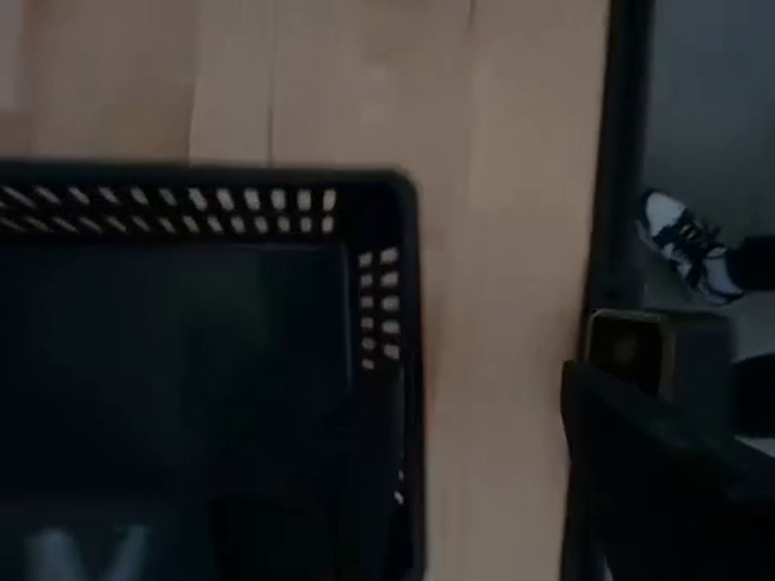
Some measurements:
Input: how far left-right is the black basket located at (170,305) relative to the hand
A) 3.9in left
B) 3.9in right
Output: A
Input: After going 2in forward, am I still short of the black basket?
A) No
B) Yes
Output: B
